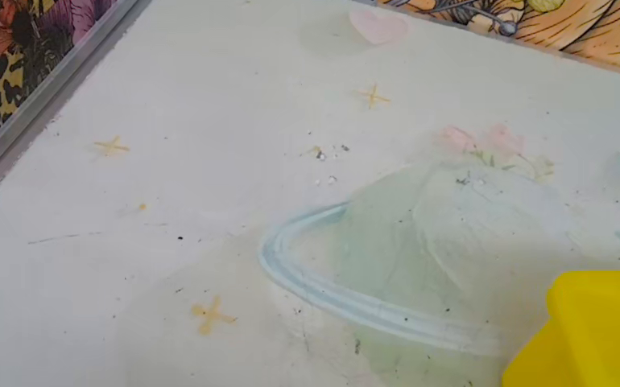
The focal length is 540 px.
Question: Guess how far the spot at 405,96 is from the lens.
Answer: Roughly 43.2 cm

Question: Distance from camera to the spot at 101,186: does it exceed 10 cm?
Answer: Yes

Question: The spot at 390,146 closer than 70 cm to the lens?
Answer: Yes

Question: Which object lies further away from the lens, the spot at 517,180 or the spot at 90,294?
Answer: The spot at 517,180

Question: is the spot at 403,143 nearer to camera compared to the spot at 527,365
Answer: No

